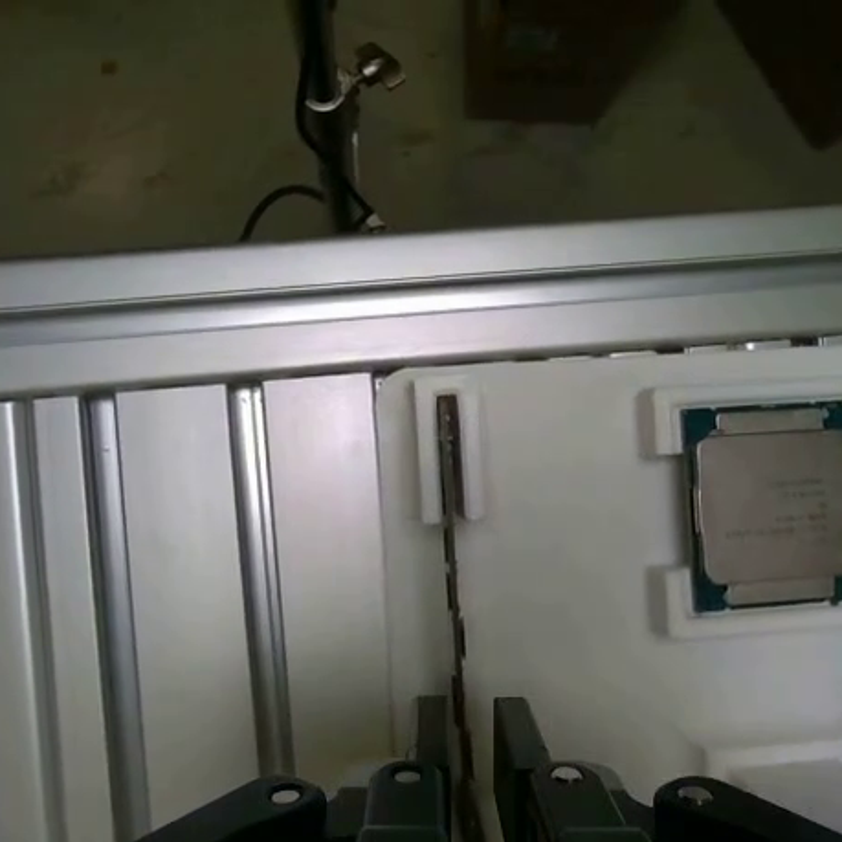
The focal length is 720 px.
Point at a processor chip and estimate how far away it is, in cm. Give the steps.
Location: (773, 468)
Edges: (767, 405), (780, 603)
Size in pixels = √((780 − 767)² + (603 − 405)²) = 198 px
Actual size ≈ 5.1 cm
Depth = focal length × actual size ÷ size in pixels = 720 × 5.1 ÷ 198 = 18.5 cm
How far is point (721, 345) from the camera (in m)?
0.205
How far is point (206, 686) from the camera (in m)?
0.194
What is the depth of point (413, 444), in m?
0.193
